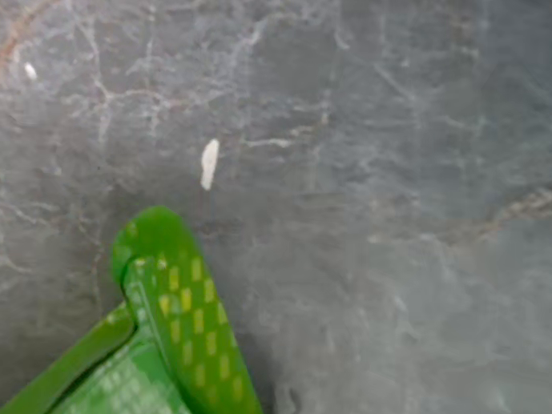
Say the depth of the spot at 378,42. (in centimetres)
11.3 cm.
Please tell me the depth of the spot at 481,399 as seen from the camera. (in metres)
0.130 m.
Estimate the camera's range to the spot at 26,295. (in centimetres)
9.2 cm.
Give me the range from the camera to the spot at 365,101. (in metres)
0.113 m.
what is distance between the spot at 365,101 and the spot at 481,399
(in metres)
0.063 m.
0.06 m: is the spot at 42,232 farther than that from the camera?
Yes.
